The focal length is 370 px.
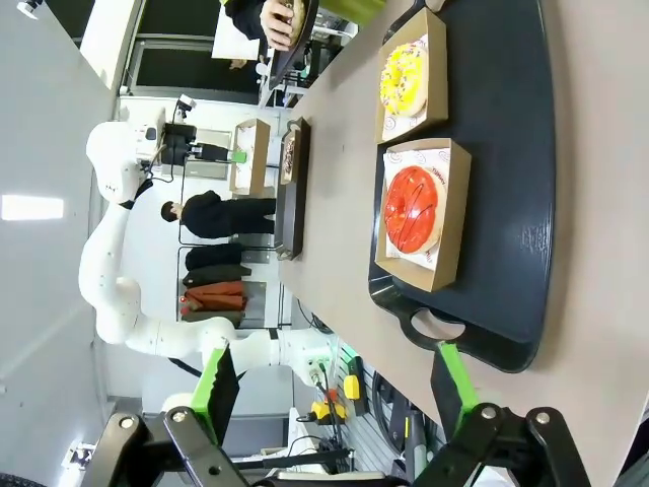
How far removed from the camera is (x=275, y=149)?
454.3 centimetres

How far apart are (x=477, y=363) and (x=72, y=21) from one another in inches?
198.65

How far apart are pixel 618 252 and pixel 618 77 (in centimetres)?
12.1

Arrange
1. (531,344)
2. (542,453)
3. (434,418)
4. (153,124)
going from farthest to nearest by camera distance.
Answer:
(153,124) > (434,418) > (531,344) > (542,453)

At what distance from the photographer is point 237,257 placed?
4.501 metres

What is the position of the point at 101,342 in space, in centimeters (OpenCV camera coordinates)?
(-275.8, 112.1, 385.9)

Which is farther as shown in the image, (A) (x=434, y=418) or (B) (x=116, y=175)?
(B) (x=116, y=175)

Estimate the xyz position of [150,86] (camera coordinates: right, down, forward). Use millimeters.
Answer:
(-2250, -2119, 4030)

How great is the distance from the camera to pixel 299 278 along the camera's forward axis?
96.4cm

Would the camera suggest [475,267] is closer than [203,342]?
Yes

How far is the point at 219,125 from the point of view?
4343 mm

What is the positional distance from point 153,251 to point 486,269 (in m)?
4.498

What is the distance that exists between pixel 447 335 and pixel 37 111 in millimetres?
3146

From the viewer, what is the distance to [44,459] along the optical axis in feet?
6.590

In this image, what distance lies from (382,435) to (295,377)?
3.983 meters

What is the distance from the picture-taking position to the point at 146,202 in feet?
13.558

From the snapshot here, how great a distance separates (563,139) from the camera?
22.8 centimetres

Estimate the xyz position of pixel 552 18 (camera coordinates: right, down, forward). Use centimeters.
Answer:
(18.8, -19.3, 21.8)

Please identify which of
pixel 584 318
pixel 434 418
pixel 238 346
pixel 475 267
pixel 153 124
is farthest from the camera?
pixel 238 346

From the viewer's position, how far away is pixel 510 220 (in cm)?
28.5

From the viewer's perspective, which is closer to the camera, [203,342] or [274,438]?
[203,342]

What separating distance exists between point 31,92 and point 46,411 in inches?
100.96

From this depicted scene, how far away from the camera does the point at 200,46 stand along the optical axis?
4103 millimetres
